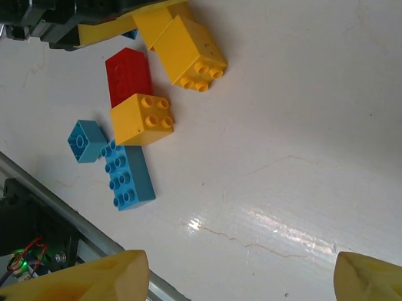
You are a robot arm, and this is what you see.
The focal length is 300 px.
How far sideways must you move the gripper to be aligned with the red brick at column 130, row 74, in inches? Probably 3.7 inches to the left.
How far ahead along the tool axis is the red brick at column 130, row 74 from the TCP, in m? 0.190 meters from the fingertips.
